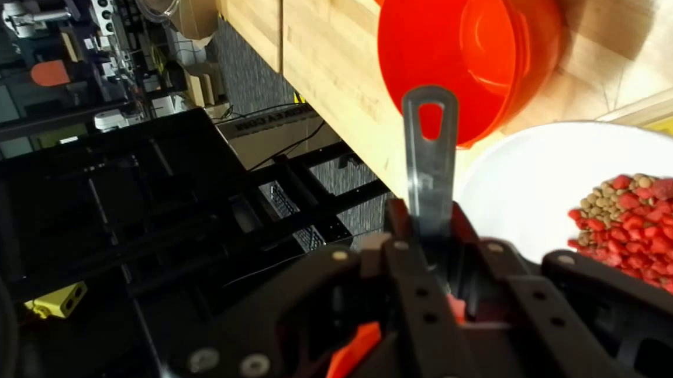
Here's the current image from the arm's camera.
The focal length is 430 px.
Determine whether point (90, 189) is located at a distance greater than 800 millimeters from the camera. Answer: yep
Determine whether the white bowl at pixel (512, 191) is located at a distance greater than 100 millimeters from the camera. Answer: yep
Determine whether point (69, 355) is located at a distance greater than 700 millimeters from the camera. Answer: yep
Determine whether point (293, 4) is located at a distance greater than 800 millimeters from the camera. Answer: nope
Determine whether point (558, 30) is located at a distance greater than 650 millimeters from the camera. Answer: nope
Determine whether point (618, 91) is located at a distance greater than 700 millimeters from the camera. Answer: nope
